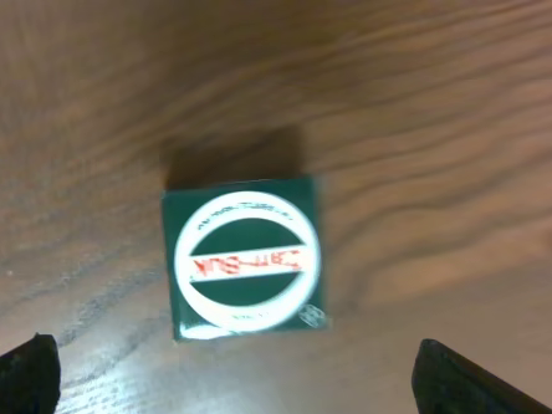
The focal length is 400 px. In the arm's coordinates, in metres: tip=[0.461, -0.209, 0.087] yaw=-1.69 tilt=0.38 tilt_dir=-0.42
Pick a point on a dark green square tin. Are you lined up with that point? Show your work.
Dark green square tin: at (245, 265)
Where the gripper would land: (215, 300)
Error right in the image ≈ 0.011 m
Error up in the image ≈ 0.013 m
Image right, in the arm's axes = (cos(yaw), sin(yaw)) = (cos(-1.69), sin(-1.69)) = (-0.119, -0.993)
Image up, in the arm's axes = (-sin(yaw), cos(yaw)) = (0.993, -0.119)
Move = error right · image right + error up · image up = 0.011 · (-0.119, -0.993) + 0.013 · (0.993, -0.119) = (0.012, -0.012) m
Goal = tip + move = (0.461, -0.209) + (0.012, -0.012) = (0.473, -0.221) m
Distance to move = √(0.012² + (-0.012)²) = 0.017 m
Lined up (within 0.02 m)? 0.017 < 0.02, so yes
